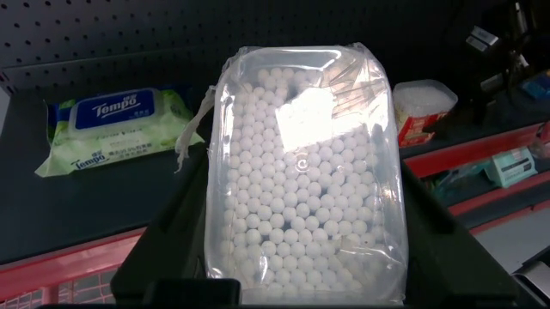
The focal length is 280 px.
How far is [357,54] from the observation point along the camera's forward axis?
0.360 feet

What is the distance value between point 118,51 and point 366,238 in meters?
0.517

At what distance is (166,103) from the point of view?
0.392 meters

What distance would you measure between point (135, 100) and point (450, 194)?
3.149ft

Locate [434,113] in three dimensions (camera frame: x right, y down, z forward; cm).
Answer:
(23.6, -6.8, 41.6)

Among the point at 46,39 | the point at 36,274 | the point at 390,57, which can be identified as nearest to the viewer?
the point at 36,274

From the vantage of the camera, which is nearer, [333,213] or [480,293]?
[480,293]

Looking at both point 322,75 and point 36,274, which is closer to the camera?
point 322,75

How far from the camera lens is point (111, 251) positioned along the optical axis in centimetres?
32.9

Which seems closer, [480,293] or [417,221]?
[480,293]

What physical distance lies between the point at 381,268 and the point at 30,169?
45.7cm

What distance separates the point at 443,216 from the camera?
92 mm

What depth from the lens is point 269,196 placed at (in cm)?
9.7

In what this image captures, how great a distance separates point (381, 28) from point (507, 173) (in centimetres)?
75.1

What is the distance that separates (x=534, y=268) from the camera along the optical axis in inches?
18.28

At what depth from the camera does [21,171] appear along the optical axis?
37.1 centimetres

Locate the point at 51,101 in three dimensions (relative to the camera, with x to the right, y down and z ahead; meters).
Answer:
(-0.361, -0.094, 0.457)

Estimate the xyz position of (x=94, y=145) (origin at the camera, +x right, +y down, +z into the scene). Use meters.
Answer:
(-0.225, -0.018, 0.351)

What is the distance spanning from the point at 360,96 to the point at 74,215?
0.370m

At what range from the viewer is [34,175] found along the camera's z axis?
36.9cm

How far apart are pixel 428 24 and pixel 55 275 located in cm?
81.3

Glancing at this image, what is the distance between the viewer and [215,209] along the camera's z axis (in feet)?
0.315

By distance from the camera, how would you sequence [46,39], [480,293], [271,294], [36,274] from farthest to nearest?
[46,39]
[36,274]
[271,294]
[480,293]
